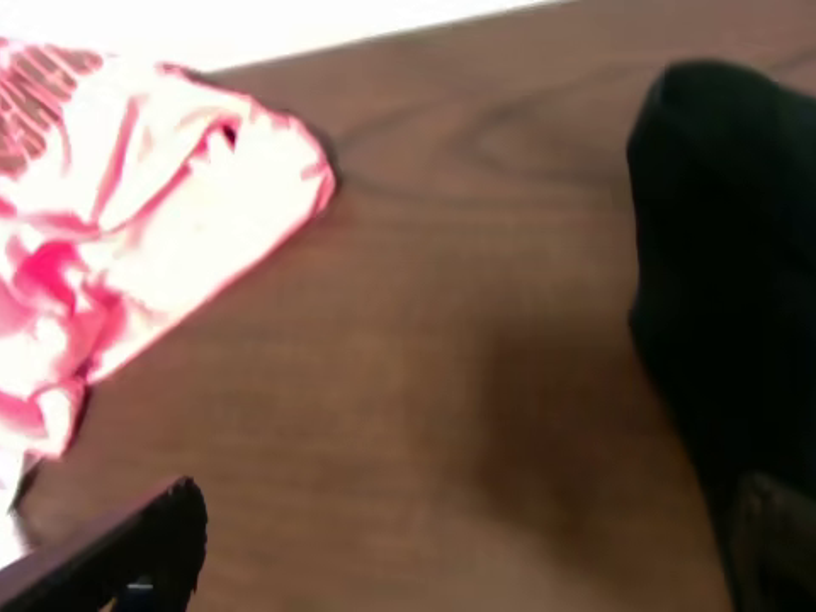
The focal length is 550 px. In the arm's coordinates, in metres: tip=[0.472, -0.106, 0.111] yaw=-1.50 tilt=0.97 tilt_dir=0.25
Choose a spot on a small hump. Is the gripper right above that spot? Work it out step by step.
Small hump: at (759, 221)
Going straight down, the gripper lands at: (535, 554)
Error right in the picture: about 0.099 m
Error up in the picture: about 0.121 m
Picture right, in the arm's axes = (cos(yaw), sin(yaw)) = (cos(-1.50), sin(-1.50)) = (0.071, -0.997)
Picture up, in the arm's axes = (-sin(yaw), cos(yaw)) = (0.997, 0.071)
Move = error right * picture right + error up * picture up = 0.099 * (0.071, -0.997) + 0.121 * (0.997, 0.071) = (0.128, -0.090) m
New position = tip + move = (0.472, -0.106) + (0.128, -0.090) = (0.600, -0.196) m
Distance to move = sqrt(0.128^2 + (-0.090)^2) = 0.156 m
Lined up (within 0.02 m)? 0.156 >= 0.02, so no
